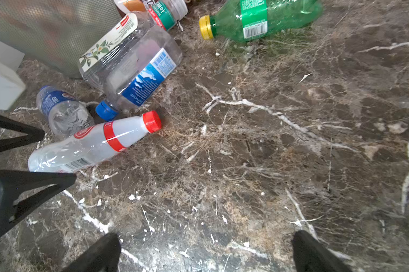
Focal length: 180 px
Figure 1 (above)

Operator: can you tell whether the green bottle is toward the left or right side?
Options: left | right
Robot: right
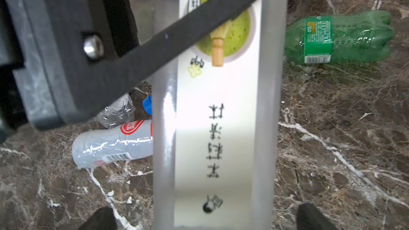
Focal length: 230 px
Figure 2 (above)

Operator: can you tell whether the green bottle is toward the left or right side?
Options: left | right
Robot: right
